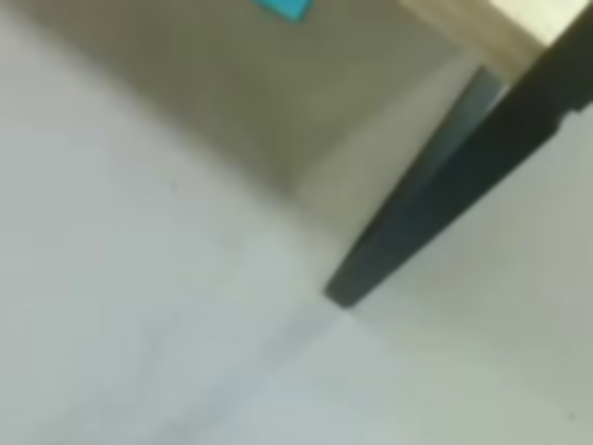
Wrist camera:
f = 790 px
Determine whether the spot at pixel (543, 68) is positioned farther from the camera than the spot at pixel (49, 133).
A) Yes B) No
B
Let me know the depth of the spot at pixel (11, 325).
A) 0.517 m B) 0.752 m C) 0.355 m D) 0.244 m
D
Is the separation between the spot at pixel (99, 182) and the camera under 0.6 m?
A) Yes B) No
A
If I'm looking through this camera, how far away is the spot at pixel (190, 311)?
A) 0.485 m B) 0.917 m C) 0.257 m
C
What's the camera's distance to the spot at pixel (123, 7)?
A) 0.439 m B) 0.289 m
B
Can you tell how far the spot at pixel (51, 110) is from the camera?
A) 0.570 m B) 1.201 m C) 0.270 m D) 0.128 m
C
